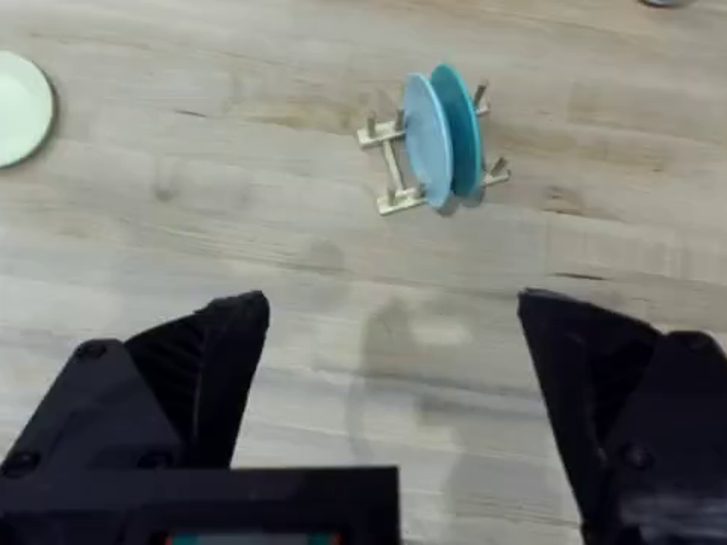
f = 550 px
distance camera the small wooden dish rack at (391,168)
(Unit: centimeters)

It's 52.3 centimeters away.

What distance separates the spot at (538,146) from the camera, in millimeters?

Close to 529 millimeters.

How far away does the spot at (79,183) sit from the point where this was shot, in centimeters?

The depth is 54.4 centimeters.

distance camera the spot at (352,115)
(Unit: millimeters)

Approximately 538 millimeters.

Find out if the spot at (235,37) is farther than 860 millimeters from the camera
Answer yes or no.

No

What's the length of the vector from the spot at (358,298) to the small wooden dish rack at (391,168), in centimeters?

12.7 centimeters

